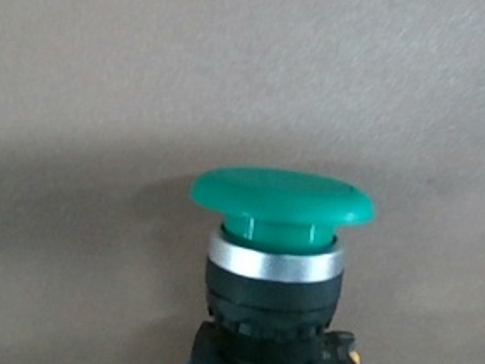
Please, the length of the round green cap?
35 millimetres
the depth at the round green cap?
128 millimetres
